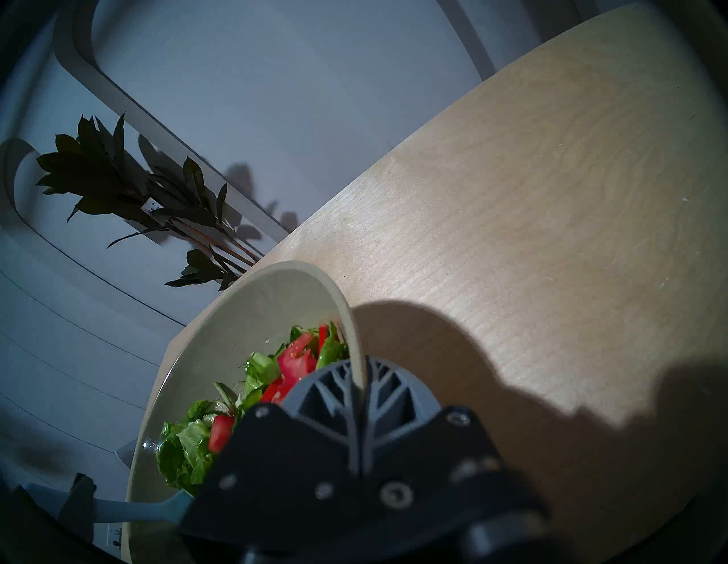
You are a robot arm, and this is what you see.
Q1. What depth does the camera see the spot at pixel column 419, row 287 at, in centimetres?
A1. 21.8 centimetres

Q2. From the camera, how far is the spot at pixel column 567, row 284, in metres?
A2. 0.146 metres

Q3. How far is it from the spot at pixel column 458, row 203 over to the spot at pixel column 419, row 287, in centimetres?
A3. 8.7 centimetres

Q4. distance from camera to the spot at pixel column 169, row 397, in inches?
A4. 7.8 inches

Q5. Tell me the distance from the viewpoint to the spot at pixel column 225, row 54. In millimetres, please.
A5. 1049 millimetres

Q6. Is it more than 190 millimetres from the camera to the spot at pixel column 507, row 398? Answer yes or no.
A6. no

